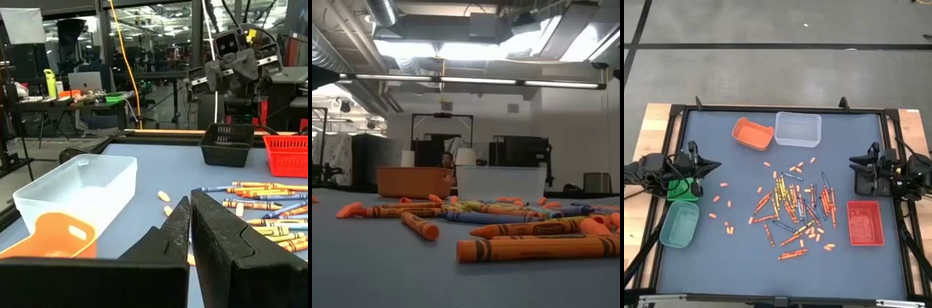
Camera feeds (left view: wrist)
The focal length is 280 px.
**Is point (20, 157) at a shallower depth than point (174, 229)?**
nope

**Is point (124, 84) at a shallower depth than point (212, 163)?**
nope

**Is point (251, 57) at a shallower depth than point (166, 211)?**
nope

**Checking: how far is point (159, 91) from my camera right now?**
about 357.5 cm

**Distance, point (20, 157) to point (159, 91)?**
about 186.0 cm

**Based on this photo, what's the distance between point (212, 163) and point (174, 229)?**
about 56.1 cm

